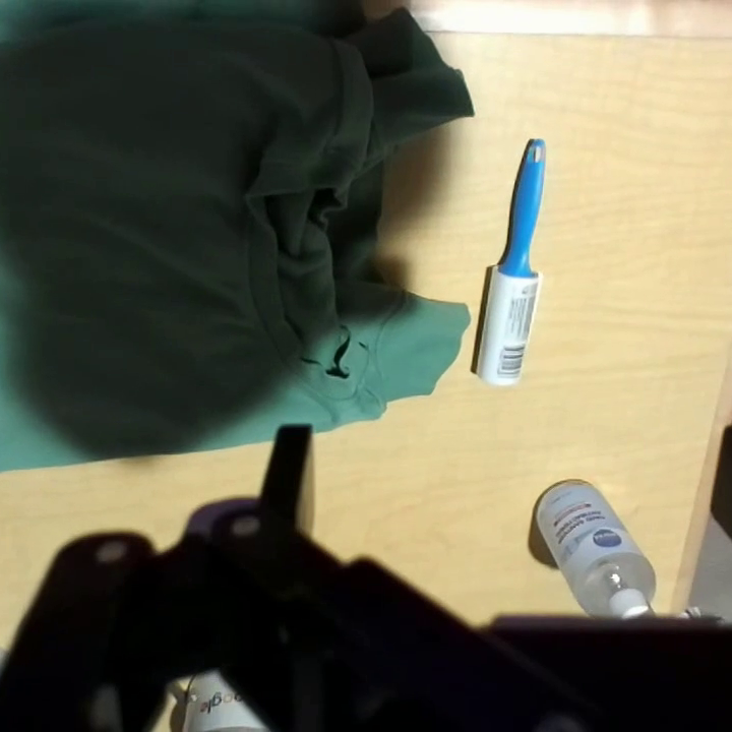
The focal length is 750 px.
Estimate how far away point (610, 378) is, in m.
0.56
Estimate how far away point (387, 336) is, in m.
0.48
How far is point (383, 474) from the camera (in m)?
0.56
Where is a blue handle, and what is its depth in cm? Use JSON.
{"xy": [513, 265], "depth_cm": 49.2}
